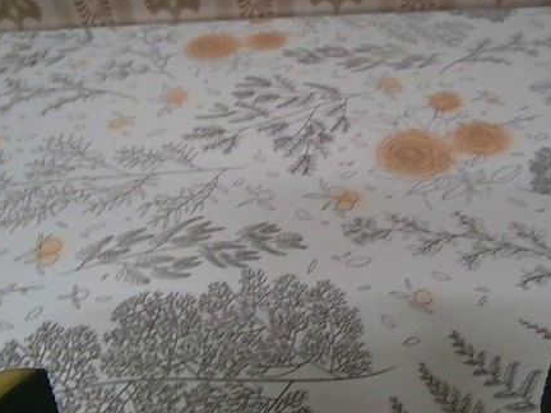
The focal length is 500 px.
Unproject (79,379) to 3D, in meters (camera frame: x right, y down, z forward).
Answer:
(-0.076, 0.067, 0.196)

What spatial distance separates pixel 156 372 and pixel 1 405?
11.9 centimetres

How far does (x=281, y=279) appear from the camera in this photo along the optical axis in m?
0.22

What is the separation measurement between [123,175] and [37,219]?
0.160 feet

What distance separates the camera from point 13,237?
9.87 inches

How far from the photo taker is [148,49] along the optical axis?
37.4 cm

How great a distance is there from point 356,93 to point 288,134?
0.193 feet

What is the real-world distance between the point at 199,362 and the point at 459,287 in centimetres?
11.3

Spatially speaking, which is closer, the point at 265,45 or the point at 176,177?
the point at 176,177

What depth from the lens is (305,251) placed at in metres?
0.23

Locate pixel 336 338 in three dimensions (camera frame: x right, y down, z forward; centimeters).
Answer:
(2.4, 5.3, 19.9)

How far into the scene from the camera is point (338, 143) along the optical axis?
0.28 metres

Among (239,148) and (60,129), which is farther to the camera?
(60,129)

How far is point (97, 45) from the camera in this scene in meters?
0.39

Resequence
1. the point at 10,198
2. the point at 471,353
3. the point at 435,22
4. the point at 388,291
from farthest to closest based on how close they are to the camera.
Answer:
1. the point at 435,22
2. the point at 10,198
3. the point at 388,291
4. the point at 471,353

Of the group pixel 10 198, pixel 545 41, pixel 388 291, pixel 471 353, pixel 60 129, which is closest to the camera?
pixel 471 353

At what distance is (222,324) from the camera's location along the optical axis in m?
0.21

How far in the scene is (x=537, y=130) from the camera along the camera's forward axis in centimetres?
27.8

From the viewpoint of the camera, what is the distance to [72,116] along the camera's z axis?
1.052 ft

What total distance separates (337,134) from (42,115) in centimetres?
19.0

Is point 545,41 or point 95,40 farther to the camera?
point 95,40

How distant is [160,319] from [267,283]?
1.88 inches

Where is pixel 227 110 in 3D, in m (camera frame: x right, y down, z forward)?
(-0.030, -0.060, 0.313)
